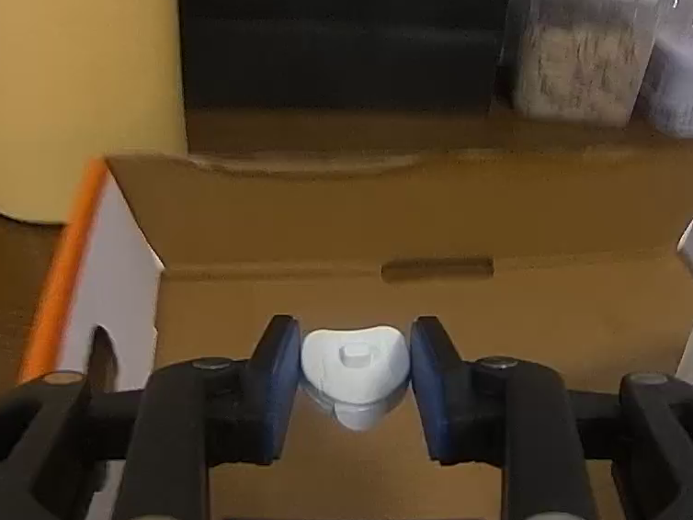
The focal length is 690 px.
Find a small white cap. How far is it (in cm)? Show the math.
Position in the image: (353, 363)
Opposite edges: (353, 329), (358, 431)
Size in the image = √((358 − 353)² + (431 − 329)²) = 102 px
Physical size ≈ 2.0 cm
Depth = focal length × physical size / size in the image = 690 × 2.0 / 102 = 13.5 cm
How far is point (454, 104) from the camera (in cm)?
50.3
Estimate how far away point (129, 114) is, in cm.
35.3
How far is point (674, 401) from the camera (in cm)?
8.9
